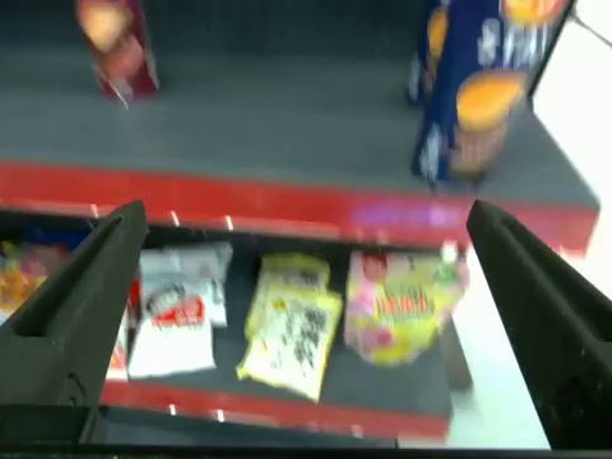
[request] Give the 3D distance separating the blue can at (x=466, y=88) and the surface at (x=156, y=198).
[reply] 0.249 metres.
[request] Please verify whether the lens is less than 0.62 metres from the surface at (x=190, y=91).
[reply] Yes.
[request] The surface at (x=21, y=411) is how far from the camera?
[reply] 0.061 metres.
